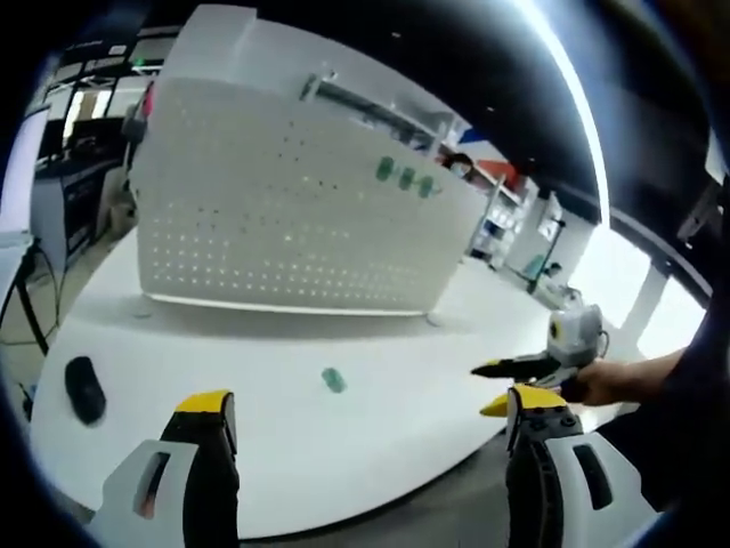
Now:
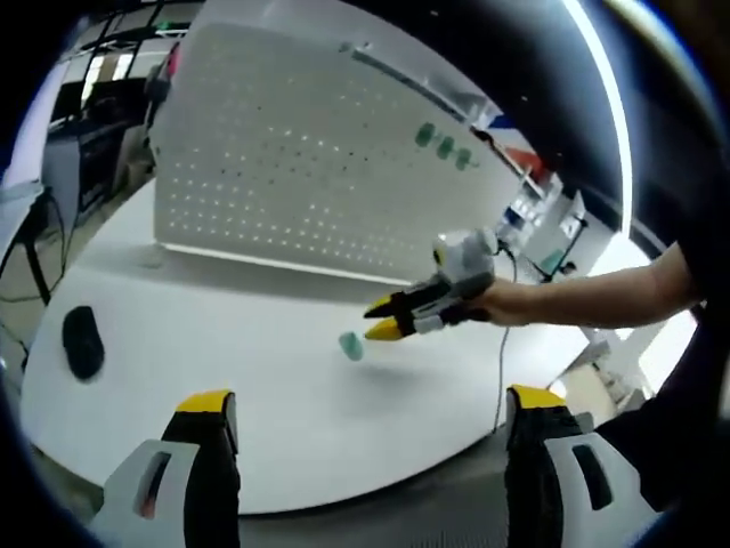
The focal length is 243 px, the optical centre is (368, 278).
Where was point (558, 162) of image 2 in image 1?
[531, 167]
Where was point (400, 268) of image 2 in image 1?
[377, 299]
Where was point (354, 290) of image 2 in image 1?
[334, 327]
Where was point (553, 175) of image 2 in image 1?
[528, 180]
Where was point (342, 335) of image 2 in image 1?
[324, 370]
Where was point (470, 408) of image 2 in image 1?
[459, 425]
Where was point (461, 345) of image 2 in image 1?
[445, 366]
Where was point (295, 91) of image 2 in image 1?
[259, 142]
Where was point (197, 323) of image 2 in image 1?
[190, 369]
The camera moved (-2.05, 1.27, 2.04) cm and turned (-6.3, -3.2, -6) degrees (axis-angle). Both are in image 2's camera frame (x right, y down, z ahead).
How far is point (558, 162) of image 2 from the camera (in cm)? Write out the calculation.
In image 1: (531, 167)
Lens distortion: too large to triangulate
Estimated depth ≈ 307.9 cm
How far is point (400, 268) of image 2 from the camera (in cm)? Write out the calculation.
In image 1: (377, 299)
Lens distortion: small
With the camera's turn undone = (377, 299) rotated by (6.3, 3.2, 6) degrees = (390, 274)
Disparity in x = 390 - 400 = -10 px
Pixels from centre = 390 - 368 = 22 px
Depth = (focal length * move right - pixels from centre * move ahead) / disparity = (243 * (-2.05) - 22 * 2.04) / (-10) = (-498.15 - 44.88) / (-10) = -543.03 / (-10) = 54.3 cm
